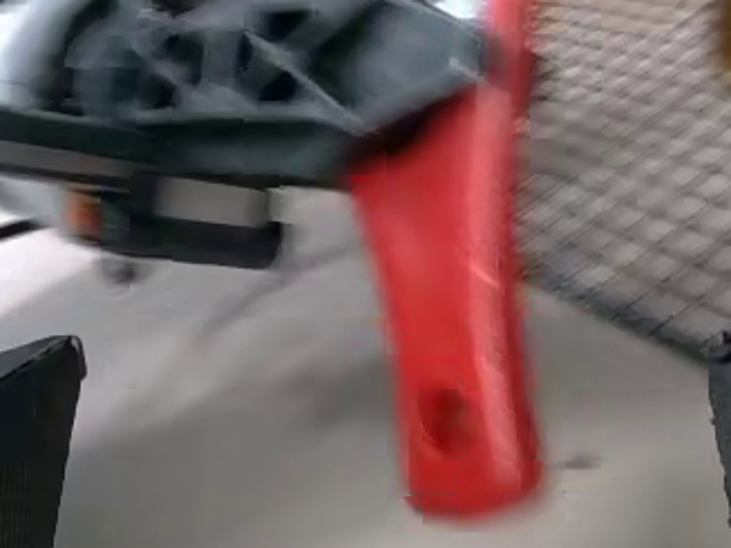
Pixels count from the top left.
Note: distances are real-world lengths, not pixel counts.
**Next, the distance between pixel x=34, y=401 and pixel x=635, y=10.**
348 mm.

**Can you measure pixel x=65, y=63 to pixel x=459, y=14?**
99 mm.

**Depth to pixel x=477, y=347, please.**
95 mm.

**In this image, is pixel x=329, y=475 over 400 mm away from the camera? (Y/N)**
N.

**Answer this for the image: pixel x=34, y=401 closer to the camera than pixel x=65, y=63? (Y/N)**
Y.

